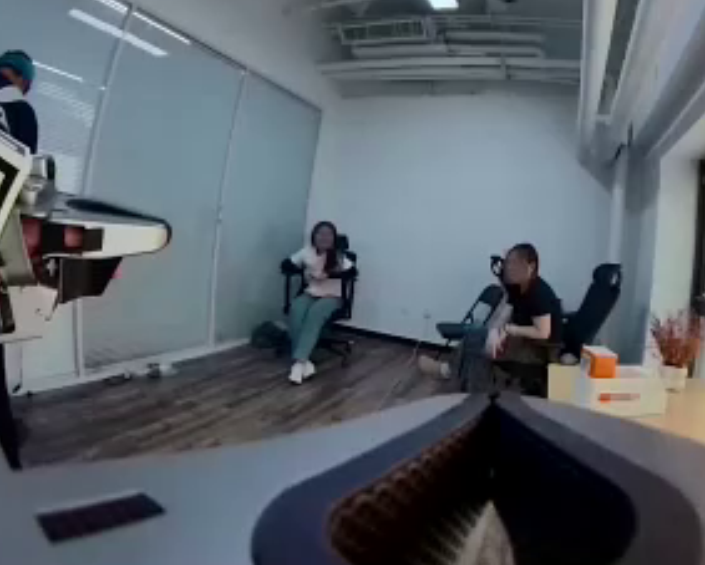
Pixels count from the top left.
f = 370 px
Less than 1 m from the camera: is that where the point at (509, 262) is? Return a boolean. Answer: False
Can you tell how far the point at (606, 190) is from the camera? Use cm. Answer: 271.2 cm.
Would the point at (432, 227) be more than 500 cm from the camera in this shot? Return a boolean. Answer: False
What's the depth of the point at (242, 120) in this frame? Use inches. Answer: 127.6 in.
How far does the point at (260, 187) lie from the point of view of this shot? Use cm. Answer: 359.6 cm.
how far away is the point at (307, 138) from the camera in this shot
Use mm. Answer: 3916 mm.
